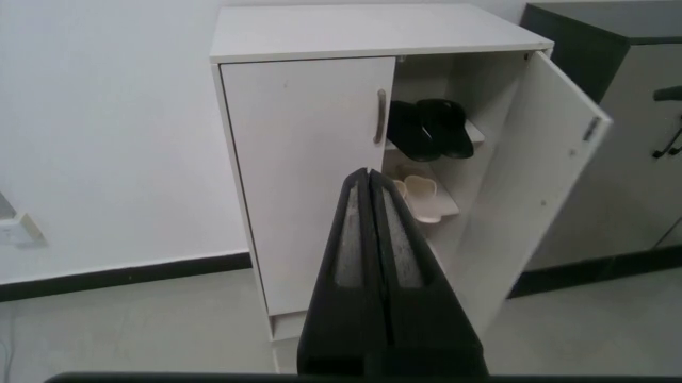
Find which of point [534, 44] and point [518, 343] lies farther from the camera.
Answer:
point [518, 343]
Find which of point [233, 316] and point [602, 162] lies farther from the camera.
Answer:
point [233, 316]
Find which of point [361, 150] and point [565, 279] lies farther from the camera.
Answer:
point [565, 279]
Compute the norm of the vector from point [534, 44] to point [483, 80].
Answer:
about 17.0 centimeters
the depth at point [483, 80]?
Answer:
about 65.3 centimeters
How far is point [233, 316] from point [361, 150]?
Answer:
about 63.5 centimeters
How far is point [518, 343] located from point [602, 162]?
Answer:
about 51.0 centimeters
